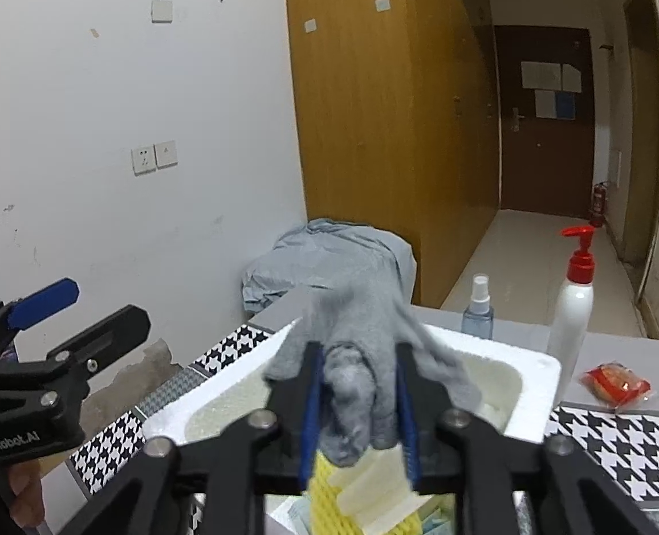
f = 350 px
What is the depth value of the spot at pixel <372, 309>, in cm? 11.5 centimetres.
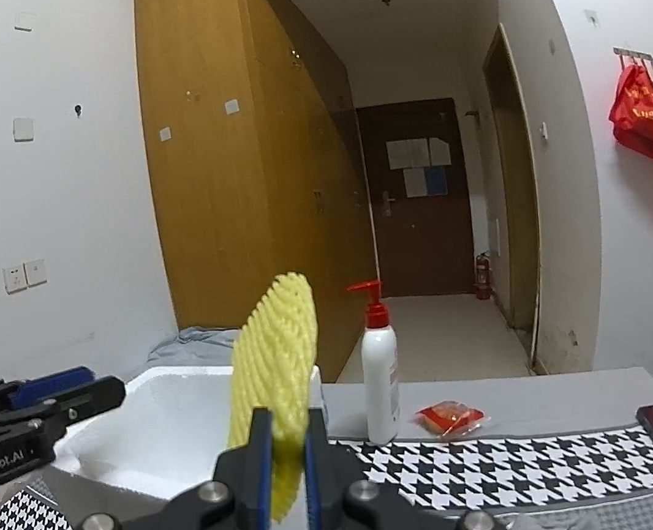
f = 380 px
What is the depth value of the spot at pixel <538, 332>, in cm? 195.2 centimetres.
